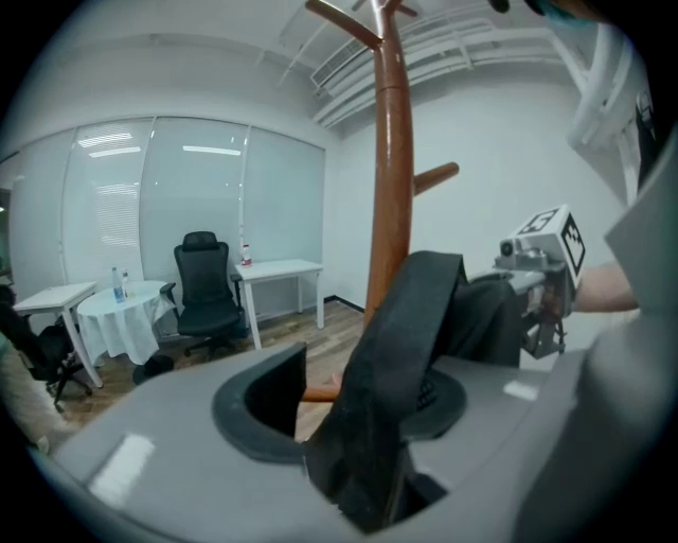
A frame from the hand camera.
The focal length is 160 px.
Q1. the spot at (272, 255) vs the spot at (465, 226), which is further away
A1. the spot at (272, 255)

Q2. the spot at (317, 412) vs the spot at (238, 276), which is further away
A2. the spot at (238, 276)

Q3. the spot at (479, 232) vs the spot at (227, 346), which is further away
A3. the spot at (227, 346)

